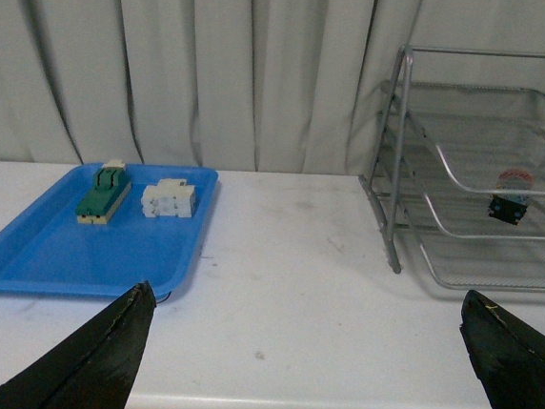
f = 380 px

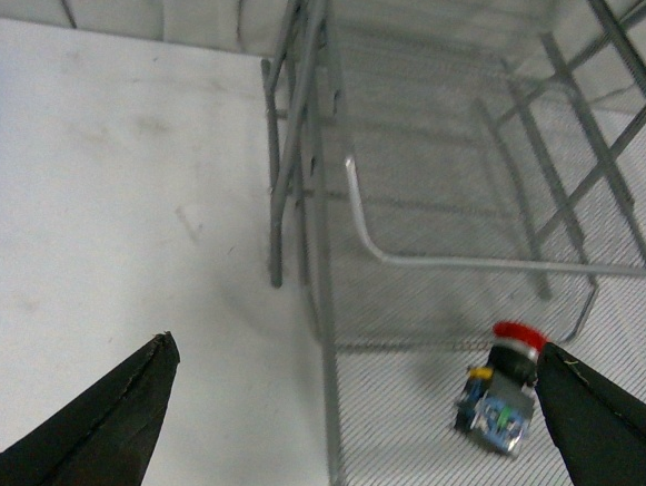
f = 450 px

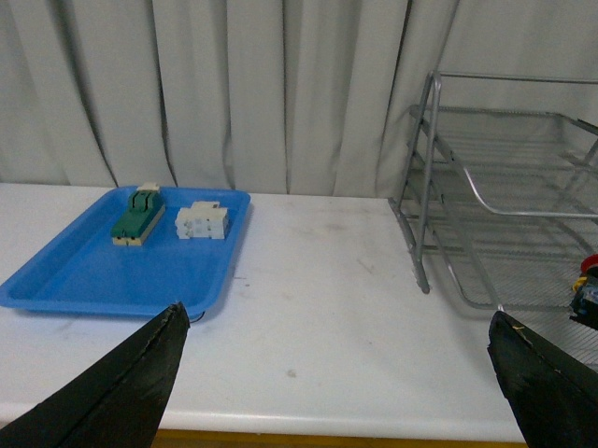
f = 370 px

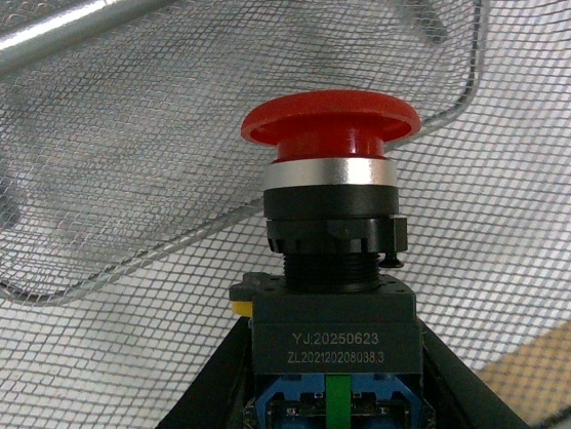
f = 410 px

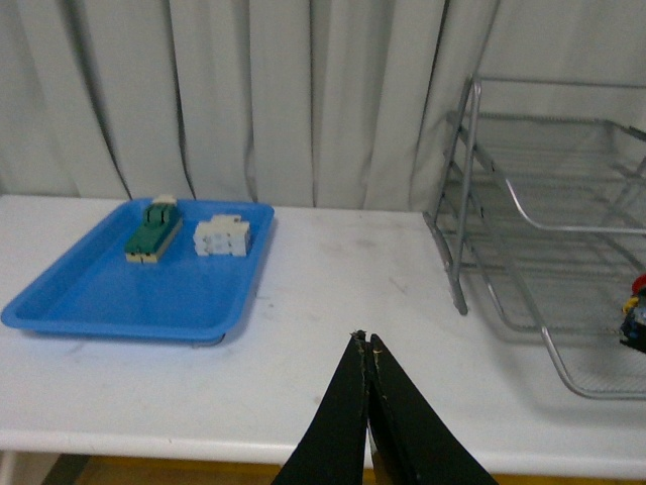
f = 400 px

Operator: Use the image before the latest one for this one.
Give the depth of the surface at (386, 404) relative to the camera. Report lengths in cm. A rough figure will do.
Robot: Roughly 8 cm
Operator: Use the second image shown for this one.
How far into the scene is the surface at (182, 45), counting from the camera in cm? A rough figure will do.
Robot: Roughly 48 cm
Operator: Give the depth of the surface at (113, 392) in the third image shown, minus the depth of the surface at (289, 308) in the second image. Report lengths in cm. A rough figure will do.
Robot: -31 cm
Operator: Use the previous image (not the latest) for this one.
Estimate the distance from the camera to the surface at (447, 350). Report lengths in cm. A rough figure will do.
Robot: Roughly 8 cm
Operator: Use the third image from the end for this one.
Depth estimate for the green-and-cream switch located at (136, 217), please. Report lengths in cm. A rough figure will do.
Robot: Roughly 60 cm
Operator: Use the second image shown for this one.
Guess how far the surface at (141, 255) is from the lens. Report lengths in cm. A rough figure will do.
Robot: Roughly 36 cm
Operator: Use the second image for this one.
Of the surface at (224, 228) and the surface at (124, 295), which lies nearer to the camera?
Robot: The surface at (124, 295)
